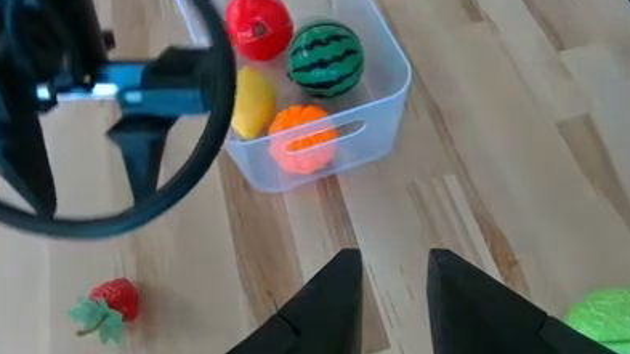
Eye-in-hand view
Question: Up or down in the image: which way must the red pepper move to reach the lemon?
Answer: down

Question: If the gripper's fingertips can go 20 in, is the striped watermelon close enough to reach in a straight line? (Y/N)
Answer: Y

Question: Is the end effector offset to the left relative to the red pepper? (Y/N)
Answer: N

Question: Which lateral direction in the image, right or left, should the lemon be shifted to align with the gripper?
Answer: right

